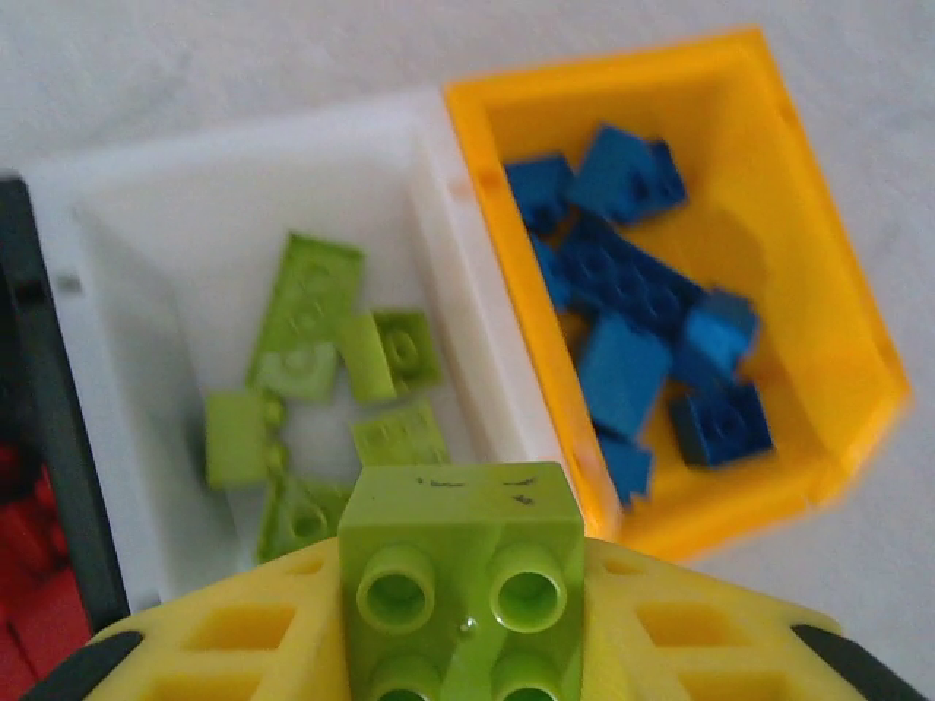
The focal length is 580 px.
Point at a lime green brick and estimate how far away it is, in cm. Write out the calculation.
Position in the image: (460, 533)
Edges: (341, 581), (585, 581)
Size in pixels = 585 − 341 = 244 px
Actual size ≈ 3.2 cm
Depth = focal length × actual size / size in pixels = 580 × 3.2 / 244 = 7.6 cm
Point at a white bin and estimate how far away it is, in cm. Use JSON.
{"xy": [219, 161], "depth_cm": 16.6}
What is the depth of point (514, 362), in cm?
16.7
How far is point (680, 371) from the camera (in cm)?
23.2
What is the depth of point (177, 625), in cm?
6.5
